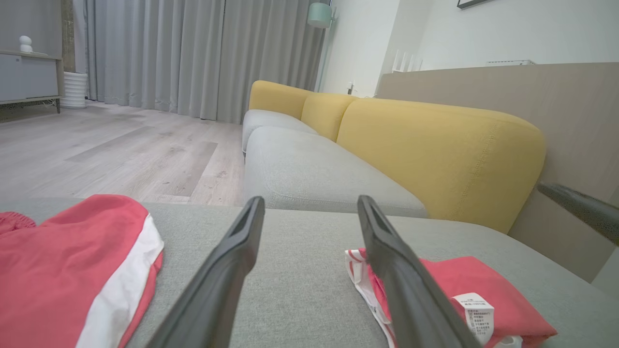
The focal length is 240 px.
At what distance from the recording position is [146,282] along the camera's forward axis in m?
0.212

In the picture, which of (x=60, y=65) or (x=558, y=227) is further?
(x=60, y=65)

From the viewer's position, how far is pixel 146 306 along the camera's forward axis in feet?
0.648

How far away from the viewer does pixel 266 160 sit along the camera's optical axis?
0.845 metres

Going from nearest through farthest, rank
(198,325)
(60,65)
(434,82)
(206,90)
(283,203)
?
(198,325), (283,203), (434,82), (60,65), (206,90)

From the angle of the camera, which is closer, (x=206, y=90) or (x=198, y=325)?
(x=198, y=325)

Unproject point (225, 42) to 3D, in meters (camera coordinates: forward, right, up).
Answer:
(3.138, -1.139, 1.915)

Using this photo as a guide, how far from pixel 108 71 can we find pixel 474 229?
411.8cm

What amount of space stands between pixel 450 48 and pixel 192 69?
3.058m

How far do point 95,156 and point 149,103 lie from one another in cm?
223.1

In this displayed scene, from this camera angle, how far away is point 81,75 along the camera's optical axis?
7.616 ft

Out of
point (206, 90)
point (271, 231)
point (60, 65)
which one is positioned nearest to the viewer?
point (271, 231)

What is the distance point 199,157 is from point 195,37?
2248mm

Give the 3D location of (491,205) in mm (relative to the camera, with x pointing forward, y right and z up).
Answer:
(742, 585, -68)

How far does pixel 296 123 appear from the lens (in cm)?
214.7

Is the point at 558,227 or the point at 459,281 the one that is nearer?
the point at 459,281

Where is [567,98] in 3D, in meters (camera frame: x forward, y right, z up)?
(0.721, 0.844, 0.279)

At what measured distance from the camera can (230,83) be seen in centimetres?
333.9

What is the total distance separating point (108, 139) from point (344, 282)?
7.018ft

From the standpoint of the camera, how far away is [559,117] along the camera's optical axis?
0.743 m

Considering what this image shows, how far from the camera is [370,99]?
1459mm

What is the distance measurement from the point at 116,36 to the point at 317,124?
2.896 meters

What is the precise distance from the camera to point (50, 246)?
0.674 ft
